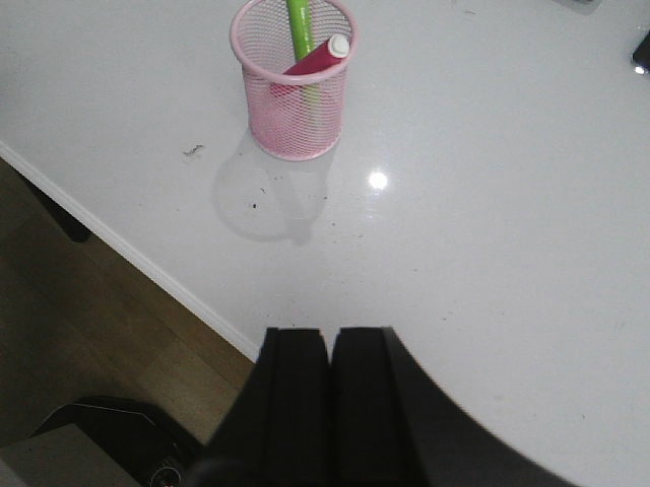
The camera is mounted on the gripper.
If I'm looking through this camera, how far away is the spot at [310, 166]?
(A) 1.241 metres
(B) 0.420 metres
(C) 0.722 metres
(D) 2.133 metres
B

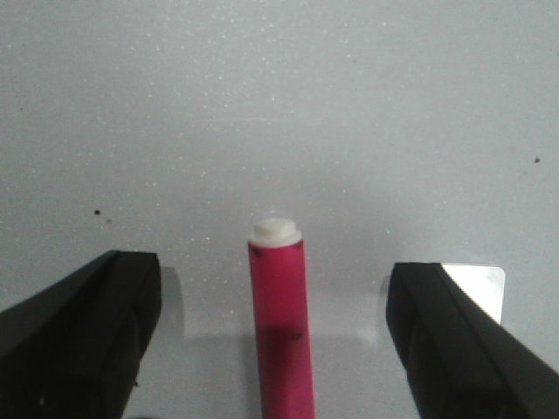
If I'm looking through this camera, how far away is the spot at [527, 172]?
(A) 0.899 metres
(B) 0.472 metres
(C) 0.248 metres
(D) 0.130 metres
D

